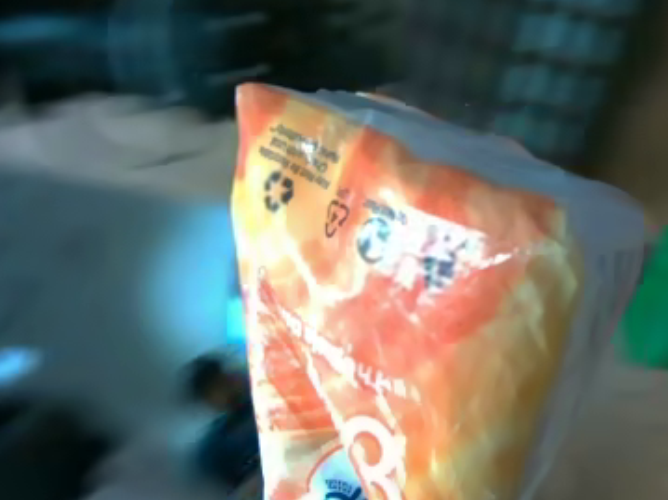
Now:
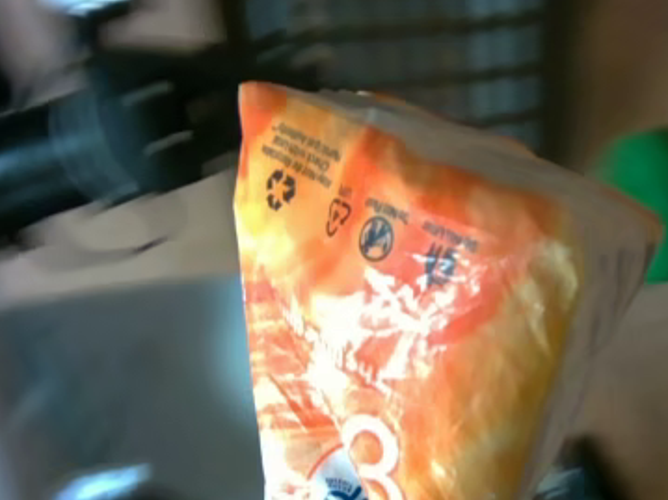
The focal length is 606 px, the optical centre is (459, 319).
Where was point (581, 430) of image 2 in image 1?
hidden
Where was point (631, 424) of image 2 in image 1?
[566, 482]
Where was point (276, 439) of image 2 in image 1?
on the gripper
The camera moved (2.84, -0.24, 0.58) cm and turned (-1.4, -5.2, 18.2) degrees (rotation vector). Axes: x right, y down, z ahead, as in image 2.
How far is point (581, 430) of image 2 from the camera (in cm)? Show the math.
Match in image 1: hidden, so can't triangulate
Depth by eye ≈ 54.3 cm
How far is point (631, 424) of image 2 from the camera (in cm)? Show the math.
Match in image 1: (566, 482)
Lens distortion: small
Corrected for the turn = (566, 482) rotated by (1.4, 5.2, -18.2) degrees = (667, 419)
Disparity in x = 667 − 631 = 36 px
Pixels from centre = 667 − 459 = 208 px
Depth = (focal length × move right − pixels from centre × move ahead) / disparity = (606 × 2.84 − 208 × 0.58) / 36 = (1721.04 − 120.64) / 36 = 1600.4 / 36 = 44.5 cm
